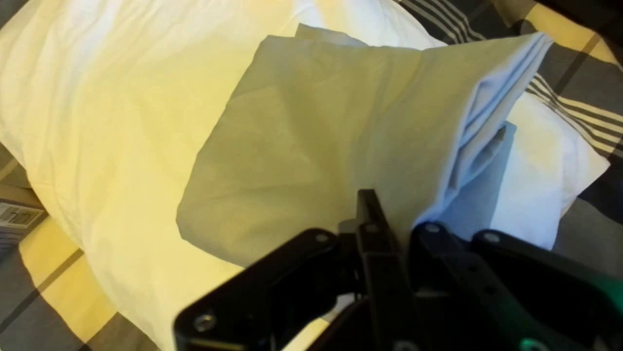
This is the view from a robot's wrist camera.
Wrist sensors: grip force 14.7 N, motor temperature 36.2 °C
Q1. Camera distance of the point at <326, 125> in m? Round it.
A1. Looks like 0.20 meters.

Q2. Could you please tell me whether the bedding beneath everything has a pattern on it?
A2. Yes, it's plaid.

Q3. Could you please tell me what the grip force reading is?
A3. The grip force reading is 14.7 N.

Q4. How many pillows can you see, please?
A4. Just one.

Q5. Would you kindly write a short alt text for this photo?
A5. A black robot gripper at a folded grey cloth lying on something soft and white.

Q6. How far into the scene is the white pillow at <121, 170>, counting from the camera in m? Round it.
A6. Roughly 0.34 meters from the viewpoint.

